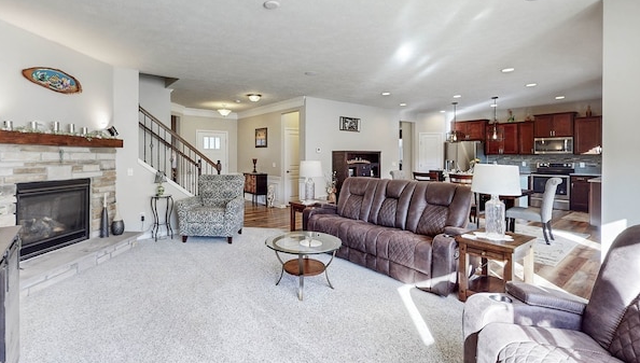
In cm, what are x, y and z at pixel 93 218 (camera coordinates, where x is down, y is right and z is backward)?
(49, -306, -439)

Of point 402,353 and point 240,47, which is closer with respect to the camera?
point 402,353

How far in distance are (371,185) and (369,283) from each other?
1.42m

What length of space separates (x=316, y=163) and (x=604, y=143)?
11.2ft

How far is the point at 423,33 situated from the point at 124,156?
4.47 metres

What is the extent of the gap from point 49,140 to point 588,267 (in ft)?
20.6

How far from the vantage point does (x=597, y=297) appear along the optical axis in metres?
1.62

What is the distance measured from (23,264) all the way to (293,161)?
580 centimetres

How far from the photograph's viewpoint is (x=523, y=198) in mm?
6413

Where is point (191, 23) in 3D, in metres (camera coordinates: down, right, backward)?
(-1.58, -1.28, -3.25)

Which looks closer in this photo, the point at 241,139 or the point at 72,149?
the point at 72,149

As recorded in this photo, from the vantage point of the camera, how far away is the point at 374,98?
7337 mm

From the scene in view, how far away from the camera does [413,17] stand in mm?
3145

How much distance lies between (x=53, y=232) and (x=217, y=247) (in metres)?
1.90

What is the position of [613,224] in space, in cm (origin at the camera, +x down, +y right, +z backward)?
(35, 238, -269)

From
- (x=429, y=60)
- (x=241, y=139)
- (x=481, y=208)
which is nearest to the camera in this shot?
(x=429, y=60)

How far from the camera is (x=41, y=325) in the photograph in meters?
2.44

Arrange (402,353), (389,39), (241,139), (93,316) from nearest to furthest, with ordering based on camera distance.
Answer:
(402,353), (93,316), (389,39), (241,139)

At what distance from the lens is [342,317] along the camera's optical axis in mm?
2606

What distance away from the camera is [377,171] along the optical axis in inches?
326

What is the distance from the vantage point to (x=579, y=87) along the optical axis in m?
6.37

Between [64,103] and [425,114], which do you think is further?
[425,114]

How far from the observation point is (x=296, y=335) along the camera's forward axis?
2.33 meters
